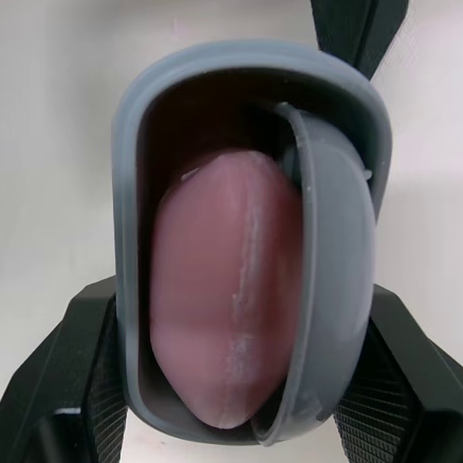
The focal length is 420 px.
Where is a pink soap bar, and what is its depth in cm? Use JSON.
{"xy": [224, 285], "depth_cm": 5.7}
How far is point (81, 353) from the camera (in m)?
0.062
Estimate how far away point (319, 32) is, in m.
0.071
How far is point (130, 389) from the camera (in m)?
0.069
